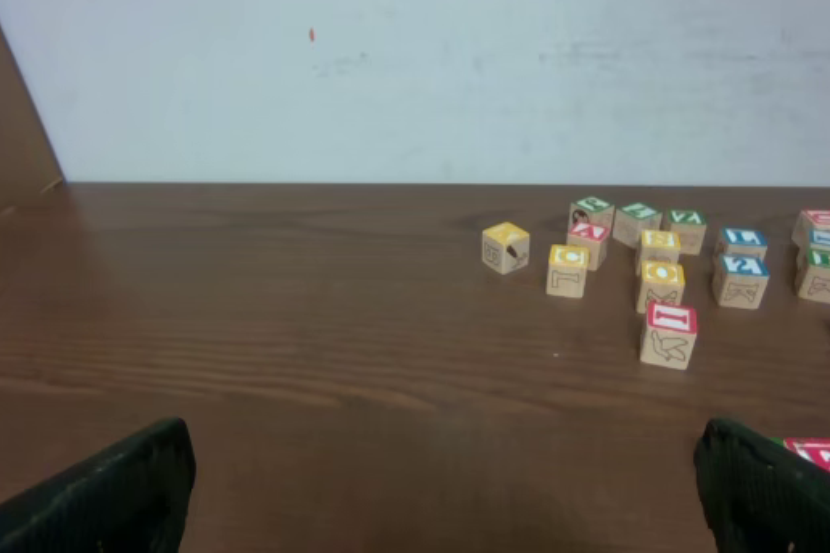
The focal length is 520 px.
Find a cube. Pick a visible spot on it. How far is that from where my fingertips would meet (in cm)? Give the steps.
Where the fingertips would meet: at (434, 448), depth ≈ 9.5 cm
Cube: at (669, 327), depth ≈ 33.5 cm
Ahead = object depth − fingertip depth = 33.5 − 9.5 = 24.0 cm
Right of the fingertips ≈ 14.9 cm
Down from the fingertips ≈ 0.7 cm
Straight-line distance = √(ahead² + right² + down²) = √(24.0² + 14.9² + 0.7²) = 28.3 cm
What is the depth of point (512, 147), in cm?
59.7
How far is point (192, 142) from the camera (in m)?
0.621
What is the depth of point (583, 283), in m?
0.407
